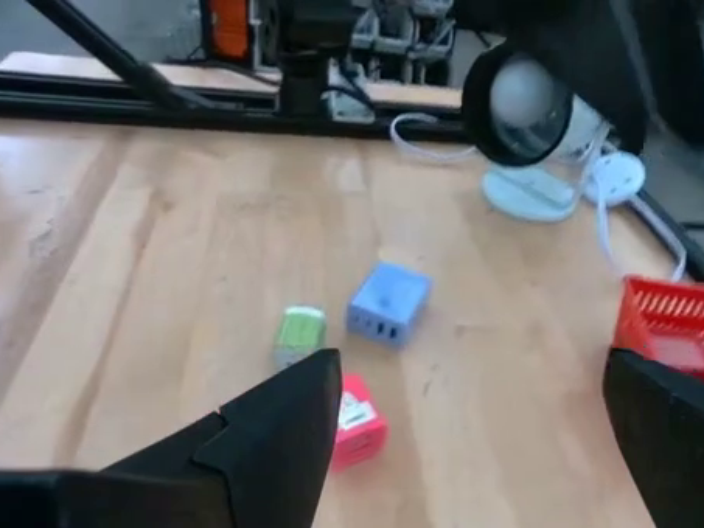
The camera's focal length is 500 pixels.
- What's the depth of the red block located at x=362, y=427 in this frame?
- 27 cm.
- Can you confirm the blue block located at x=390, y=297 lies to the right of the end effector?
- No.
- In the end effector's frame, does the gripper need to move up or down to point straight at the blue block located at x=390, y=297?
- Down.
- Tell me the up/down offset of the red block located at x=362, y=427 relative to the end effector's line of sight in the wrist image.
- Down by 11 cm.
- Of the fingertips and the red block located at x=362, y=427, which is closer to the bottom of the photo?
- The red block located at x=362, y=427.
